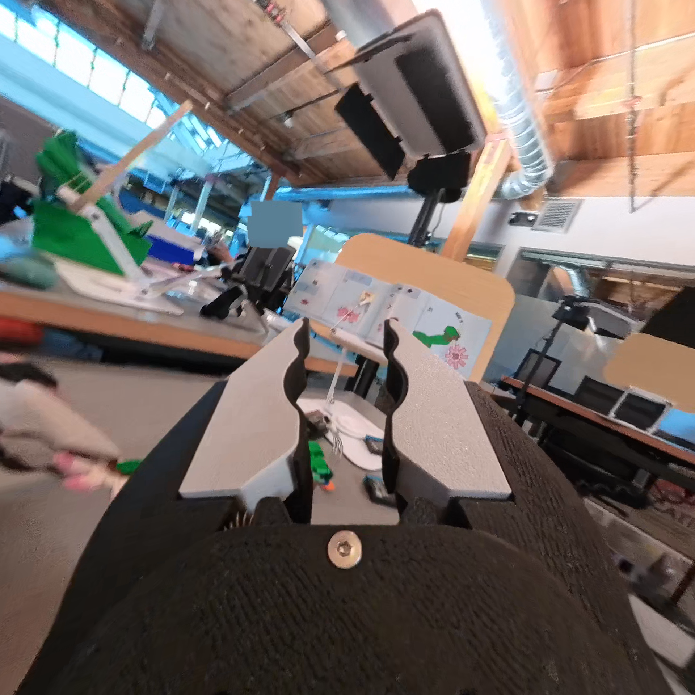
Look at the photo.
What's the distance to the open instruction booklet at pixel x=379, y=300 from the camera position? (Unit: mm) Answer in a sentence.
In this image, the depth of the open instruction booklet at pixel x=379, y=300 is roughly 553 mm.
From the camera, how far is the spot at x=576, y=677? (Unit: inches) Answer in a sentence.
Measured from the camera, the spot at x=576, y=677 is 1.5 in away.
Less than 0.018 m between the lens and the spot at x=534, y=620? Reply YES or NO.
NO
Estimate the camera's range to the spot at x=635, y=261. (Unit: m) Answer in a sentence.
Seen from the camera, the spot at x=635, y=261 lies at a depth of 2.951 m.
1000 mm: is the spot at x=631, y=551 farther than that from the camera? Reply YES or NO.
YES
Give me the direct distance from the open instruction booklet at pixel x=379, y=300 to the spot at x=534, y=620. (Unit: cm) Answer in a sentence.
The distance from the open instruction booklet at pixel x=379, y=300 to the spot at x=534, y=620 is 52.7 cm.
